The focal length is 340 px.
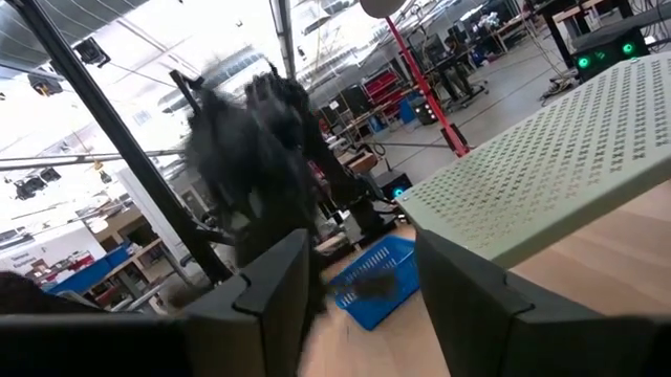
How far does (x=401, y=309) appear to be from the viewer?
480 millimetres

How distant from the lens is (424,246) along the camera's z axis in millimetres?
96

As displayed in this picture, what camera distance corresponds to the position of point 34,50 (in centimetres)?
231.4

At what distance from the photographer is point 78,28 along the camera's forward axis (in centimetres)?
237.0

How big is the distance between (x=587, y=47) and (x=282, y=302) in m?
3.73

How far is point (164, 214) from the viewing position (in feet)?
2.45

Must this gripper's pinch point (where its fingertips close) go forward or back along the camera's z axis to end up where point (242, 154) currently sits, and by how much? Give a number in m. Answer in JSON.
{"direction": "forward", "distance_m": 0.149}

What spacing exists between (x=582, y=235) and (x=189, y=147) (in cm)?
45.5

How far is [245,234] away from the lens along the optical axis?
0.25m

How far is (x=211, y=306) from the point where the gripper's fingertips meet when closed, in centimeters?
5.8

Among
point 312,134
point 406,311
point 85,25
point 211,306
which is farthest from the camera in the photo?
point 85,25

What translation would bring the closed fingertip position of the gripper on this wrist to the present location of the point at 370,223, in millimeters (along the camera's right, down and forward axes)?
(74, 68, 678)

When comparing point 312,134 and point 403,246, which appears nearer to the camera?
point 403,246

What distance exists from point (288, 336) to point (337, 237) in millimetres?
821

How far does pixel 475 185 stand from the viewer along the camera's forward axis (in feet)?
1.06

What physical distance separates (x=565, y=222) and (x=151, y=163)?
0.78 m

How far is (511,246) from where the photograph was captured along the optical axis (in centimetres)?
20.8

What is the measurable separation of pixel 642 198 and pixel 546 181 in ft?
0.89

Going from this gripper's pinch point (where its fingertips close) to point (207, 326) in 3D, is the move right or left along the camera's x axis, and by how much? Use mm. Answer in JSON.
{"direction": "left", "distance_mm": 27}

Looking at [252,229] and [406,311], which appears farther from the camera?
[406,311]

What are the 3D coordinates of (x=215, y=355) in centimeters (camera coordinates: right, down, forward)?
(-1.5, 2.2, 4.4)

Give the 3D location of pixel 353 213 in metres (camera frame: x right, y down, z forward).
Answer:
(0.047, 0.064, 0.801)

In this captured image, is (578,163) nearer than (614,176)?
No

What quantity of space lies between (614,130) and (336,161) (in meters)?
0.49

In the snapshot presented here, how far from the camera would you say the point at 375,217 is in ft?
2.58

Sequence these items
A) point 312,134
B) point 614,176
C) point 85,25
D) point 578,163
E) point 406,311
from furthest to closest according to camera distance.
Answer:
1. point 85,25
2. point 312,134
3. point 406,311
4. point 578,163
5. point 614,176

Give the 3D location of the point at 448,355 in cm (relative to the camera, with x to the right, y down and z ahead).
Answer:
(2.8, 4.2, 8.3)
